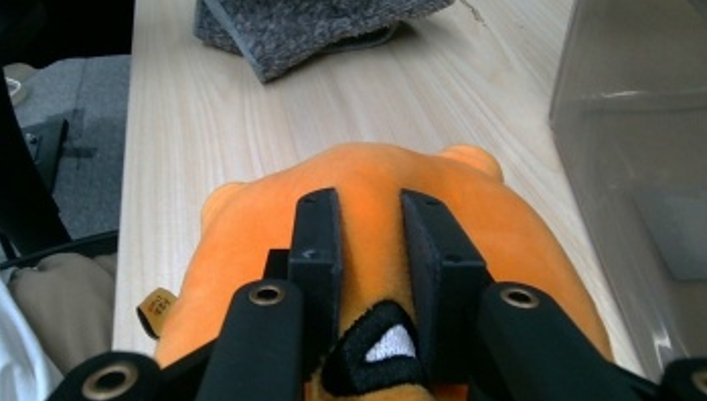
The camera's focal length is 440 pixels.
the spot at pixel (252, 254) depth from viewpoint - 0.096 m
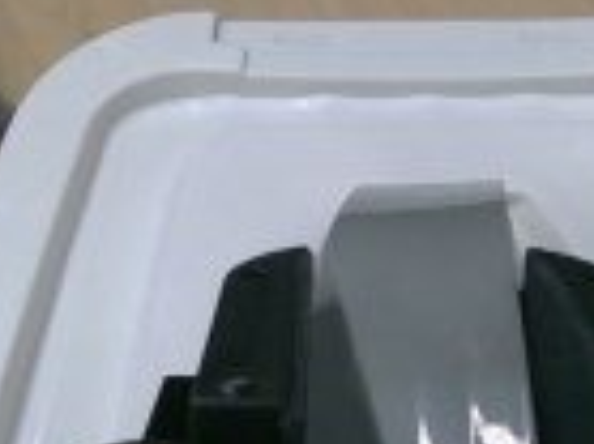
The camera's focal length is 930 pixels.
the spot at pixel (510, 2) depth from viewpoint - 0.438 m
